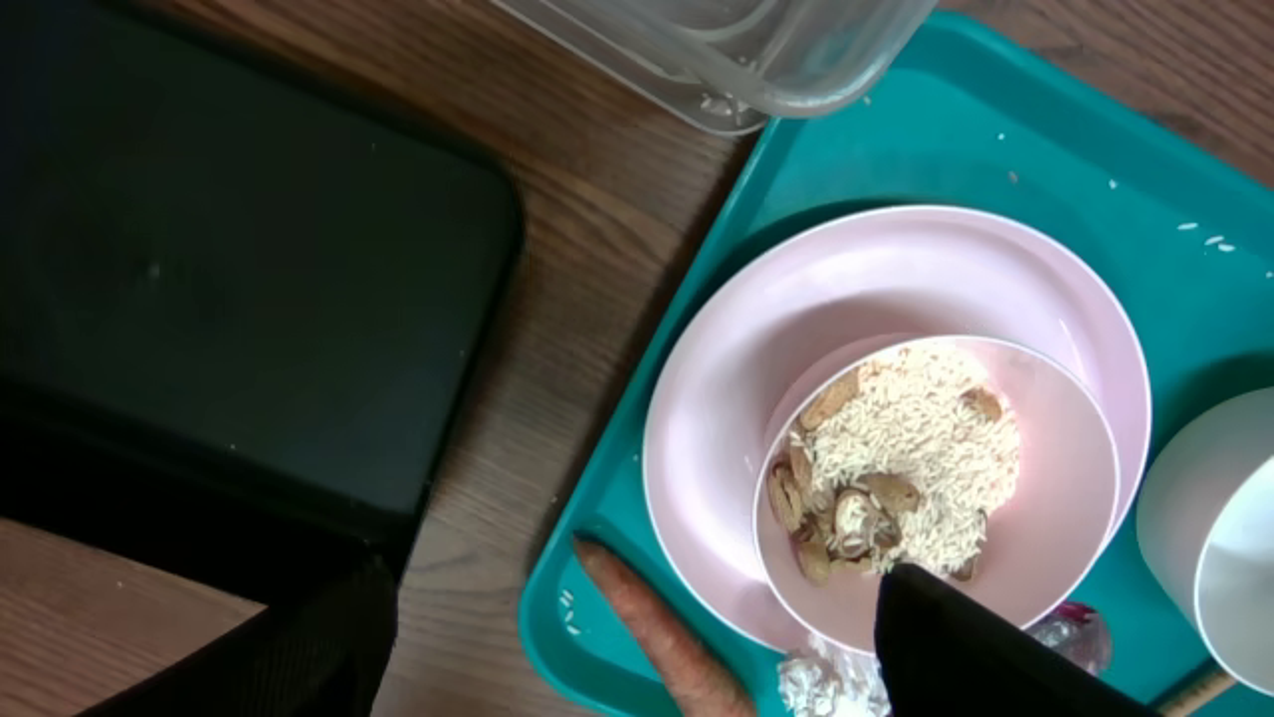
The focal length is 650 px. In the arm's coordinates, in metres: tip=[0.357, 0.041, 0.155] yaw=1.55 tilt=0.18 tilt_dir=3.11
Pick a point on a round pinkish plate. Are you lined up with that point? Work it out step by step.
Round pinkish plate: at (904, 269)
Where the gripper would land: (637, 334)
Offset right in the picture ≈ 0.096 m
Offset up in the picture ≈ 0.028 m
Picture right, in the arm's axes = (cos(yaw), sin(yaw)) = (cos(1.55), sin(1.55)) = (0.021, 1.000)
Picture up, in the arm's axes = (-sin(yaw), cos(yaw)) = (-1.000, 0.021)
Move = offset right × picture right + offset up × picture up = 0.096 × (0.021, 1.000) + 0.028 × (-1.000, 0.021) = (-0.026, 0.097) m
Target = tip + move = (0.357, 0.041) + (-0.026, 0.097) = (0.331, 0.138) m
Length of the move = √((-0.026)² + 0.097²) = 0.100 m
Lined up (within 0.02 m)? 0.100 ≥ 0.02, so no
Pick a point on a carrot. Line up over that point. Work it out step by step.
Carrot: at (697, 666)
Where the gripper would land: (637, 334)
Offset right in the picture ≈ 0.027 m
Offset up in the picture ≈ -0.137 m
Picture right, in the arm's axes = (cos(yaw), sin(yaw)) = (cos(1.55), sin(1.55)) = (0.021, 1.000)
Picture up, in the arm's axes = (-sin(yaw), cos(yaw)) = (-1.000, 0.021)
Move = offset right × picture right + offset up × picture up = 0.027 × (0.021, 1.000) + (-0.137) × (-1.000, 0.021) = (0.138, 0.024) m
Target = tip + move = (0.357, 0.041) + (0.138, 0.024) = (0.495, 0.065) m
Length of the move = √(0.138² + 0.024²) = 0.140 m
Already lined up (within 0.02 m)? 0.140 ≥ 0.02, so no
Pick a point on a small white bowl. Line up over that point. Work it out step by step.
Small white bowl: at (1205, 508)
Where the gripper would land: (637, 334)
Offset right in the picture ≈ 0.197 m
Offset up in the picture ≈ -0.049 m
Picture right, in the arm's axes = (cos(yaw), sin(yaw)) = (cos(1.55), sin(1.55)) = (0.021, 1.000)
Picture up, in the arm's axes = (-sin(yaw), cos(yaw)) = (-1.000, 0.021)
Move = offset right × picture right + offset up × picture up = 0.197 × (0.021, 1.000) + (-0.049) × (-1.000, 0.021) = (0.053, 0.196) m
Target = tip + move = (0.357, 0.041) + (0.053, 0.196) = (0.410, 0.237) m
Length of the move = √(0.053² + 0.196²) = 0.203 m
Already lined up (within 0.02 m)? 0.203 ≥ 0.02, so no
